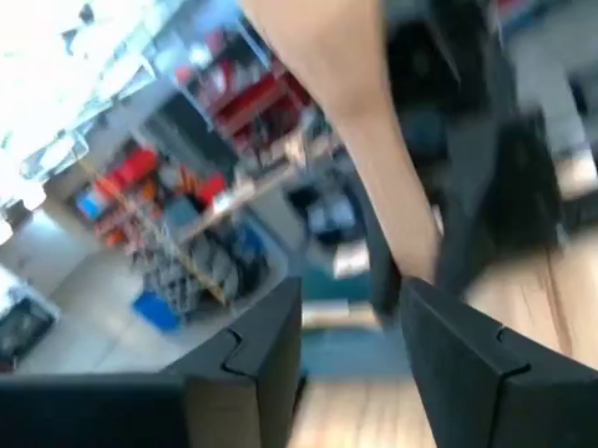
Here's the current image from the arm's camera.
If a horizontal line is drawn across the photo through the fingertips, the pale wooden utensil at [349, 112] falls above it.
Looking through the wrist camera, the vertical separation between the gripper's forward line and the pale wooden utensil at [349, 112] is 4.6 centimeters up.
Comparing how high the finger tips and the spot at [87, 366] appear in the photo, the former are higher.
